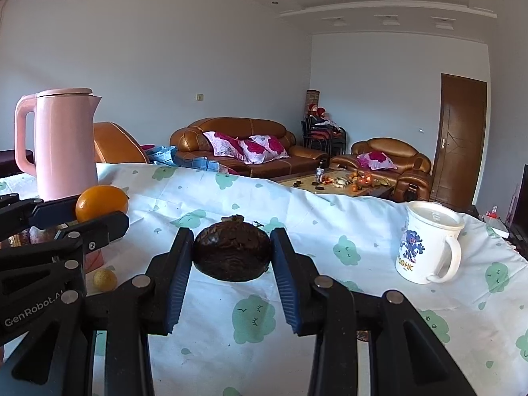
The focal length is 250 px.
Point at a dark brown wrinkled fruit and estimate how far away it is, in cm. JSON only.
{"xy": [230, 249], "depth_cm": 10.5}
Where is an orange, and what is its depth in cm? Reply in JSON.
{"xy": [101, 199], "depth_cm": 15.0}
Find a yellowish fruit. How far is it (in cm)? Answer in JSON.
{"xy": [106, 280], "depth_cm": 21.5}
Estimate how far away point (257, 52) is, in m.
3.482
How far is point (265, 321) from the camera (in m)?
0.200
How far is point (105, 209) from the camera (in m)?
0.150
